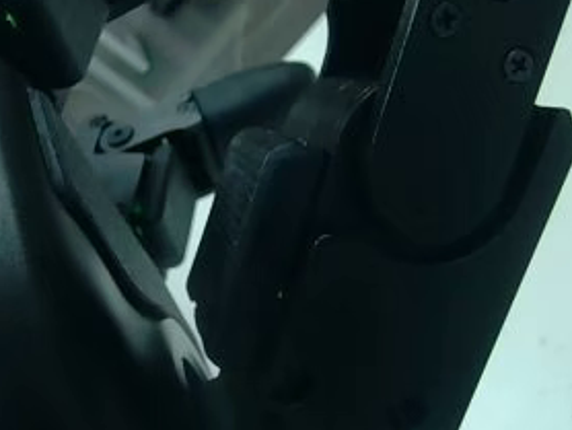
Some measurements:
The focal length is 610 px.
Going straight from the surface at column 570, row 418 to the surface at column 548, row 416 covers 0.008 m.
The distance from the camera to the surface at column 546, row 348 is 0.247 m.
The distance separating the surface at column 546, row 348 and the surface at column 517, row 359 is roughly 0.012 m.
The image puts the surface at column 517, row 359 at a depth of 0.253 m.
The scene depth at the surface at column 570, row 418 is 0.230 m.
The surface at column 548, row 416 has a depth from the camera of 0.235 m.
